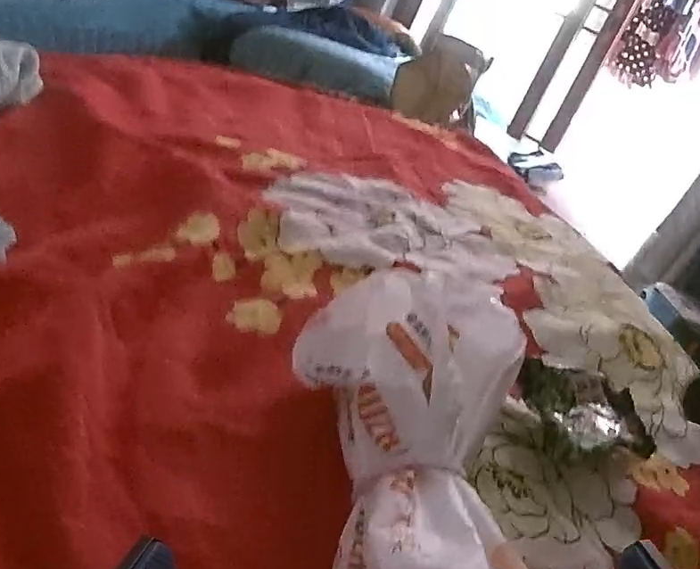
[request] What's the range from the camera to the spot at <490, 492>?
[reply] 18.2cm
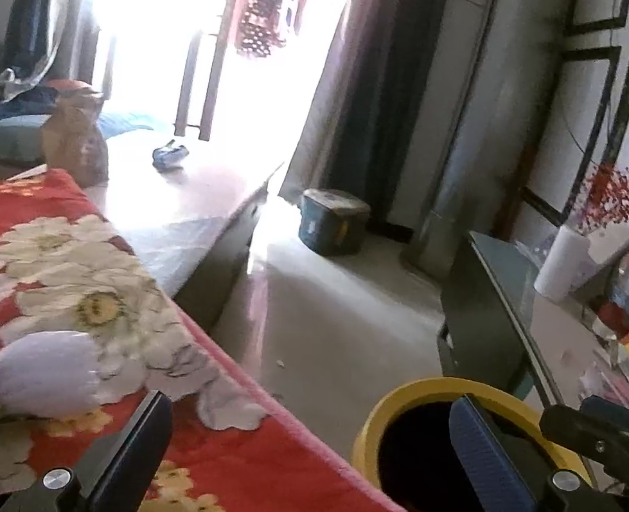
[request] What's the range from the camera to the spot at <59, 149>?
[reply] 81.4cm
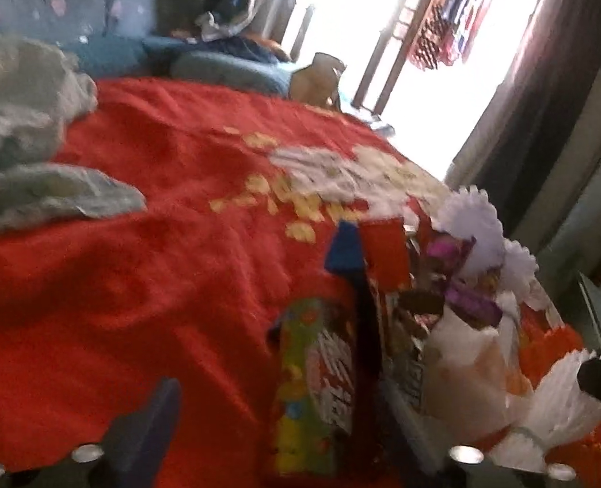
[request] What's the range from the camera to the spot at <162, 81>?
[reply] 51.8cm
